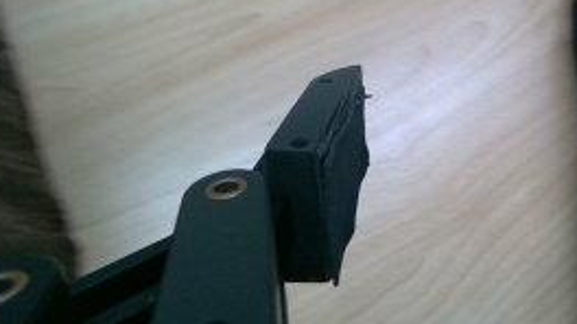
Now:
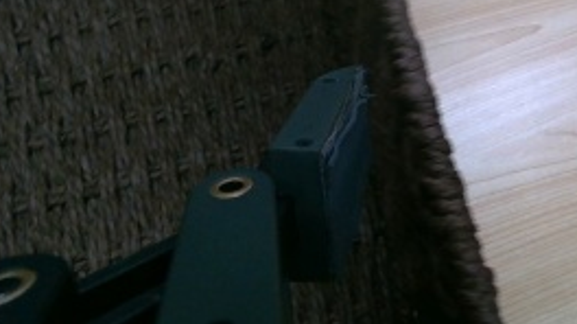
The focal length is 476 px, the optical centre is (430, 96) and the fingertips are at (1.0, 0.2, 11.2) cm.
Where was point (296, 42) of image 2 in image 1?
out of view
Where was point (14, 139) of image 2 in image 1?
out of view
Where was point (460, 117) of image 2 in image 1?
[155, 123]
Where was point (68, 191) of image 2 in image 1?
out of view
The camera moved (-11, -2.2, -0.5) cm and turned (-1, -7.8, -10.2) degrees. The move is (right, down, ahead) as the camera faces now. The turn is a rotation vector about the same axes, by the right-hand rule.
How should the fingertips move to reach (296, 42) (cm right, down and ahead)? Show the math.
Match in image 1: out of view, so can't triangulate
Estimated depth ≈ 22.5 cm
Right of the camera = (x - centre x) · depth / focal length = (296 - 430) · 22.5 / 476 = -6.3 cm
Down from the camera = (y - centre y) · depth / focal length = (42 - 96) · 22.5 / 476 = -2.6 cm
From the fingertips = (right, down, depth) - fingertips = (-6.3, -2.6, 22.5) - (1.0, 0.2, 11.2) = (-7.3, -2.8, 11.3) cm
Is that point where the fingertips would close? no
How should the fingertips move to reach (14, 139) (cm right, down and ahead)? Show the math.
Match in image 1: out of view, so can't triangulate
Estimated depth ≈ 18.5 cm
Right of the camera ≈ -16.4 cm
Down from the camera ≈ 1.7 cm
From the fingertips = (right, down, depth) - fingertips = (-16.4, 1.7, 18.5) - (1.0, 0.2, 11.2) = (-17.4, 1.5, 7.3) cm
Is that point where the fingertips would close? no
